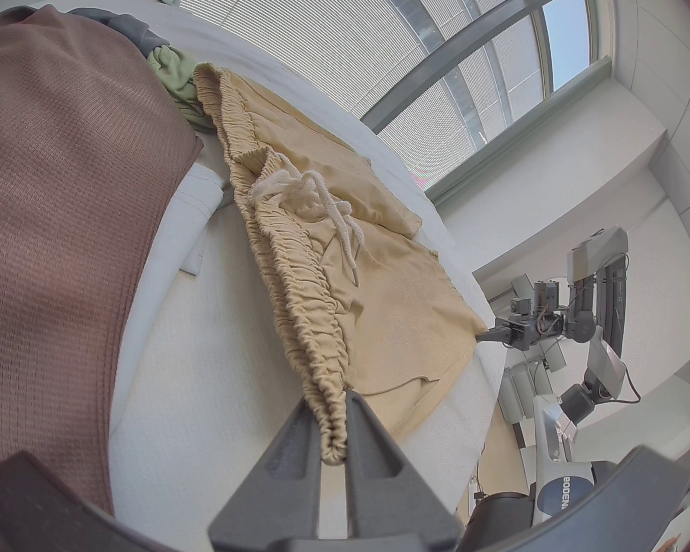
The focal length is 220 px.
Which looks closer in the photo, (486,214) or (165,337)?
(165,337)

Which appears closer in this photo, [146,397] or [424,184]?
[146,397]

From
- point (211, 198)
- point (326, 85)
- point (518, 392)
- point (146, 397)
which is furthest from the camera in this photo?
point (518, 392)

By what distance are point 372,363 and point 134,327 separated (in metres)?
0.162

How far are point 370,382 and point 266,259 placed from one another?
0.404 ft

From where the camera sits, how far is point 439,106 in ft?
4.213

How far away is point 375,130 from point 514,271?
79.44 inches

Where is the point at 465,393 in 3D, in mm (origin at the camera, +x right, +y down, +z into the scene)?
(192, 184, 305)

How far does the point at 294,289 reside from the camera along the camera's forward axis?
9.1 centimetres

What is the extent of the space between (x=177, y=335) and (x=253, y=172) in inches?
4.45

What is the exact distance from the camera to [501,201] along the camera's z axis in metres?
1.700

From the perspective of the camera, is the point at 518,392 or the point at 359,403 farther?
the point at 518,392

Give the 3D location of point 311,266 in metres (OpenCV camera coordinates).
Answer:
(-0.016, -0.005, 0.109)

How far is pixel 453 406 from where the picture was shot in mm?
256

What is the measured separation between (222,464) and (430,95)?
1.823 metres

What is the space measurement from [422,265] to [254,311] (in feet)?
1.113

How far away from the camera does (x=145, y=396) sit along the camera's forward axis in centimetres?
6.5

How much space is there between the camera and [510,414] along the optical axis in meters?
1.665

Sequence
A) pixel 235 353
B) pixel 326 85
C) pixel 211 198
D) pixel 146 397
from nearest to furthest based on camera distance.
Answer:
1. pixel 146 397
2. pixel 235 353
3. pixel 211 198
4. pixel 326 85

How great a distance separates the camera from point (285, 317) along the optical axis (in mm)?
91

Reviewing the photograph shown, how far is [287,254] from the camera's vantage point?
0.101m

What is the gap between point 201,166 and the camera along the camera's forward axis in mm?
139

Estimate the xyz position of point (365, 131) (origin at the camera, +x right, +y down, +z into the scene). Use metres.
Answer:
(0.108, -0.715, 0.992)
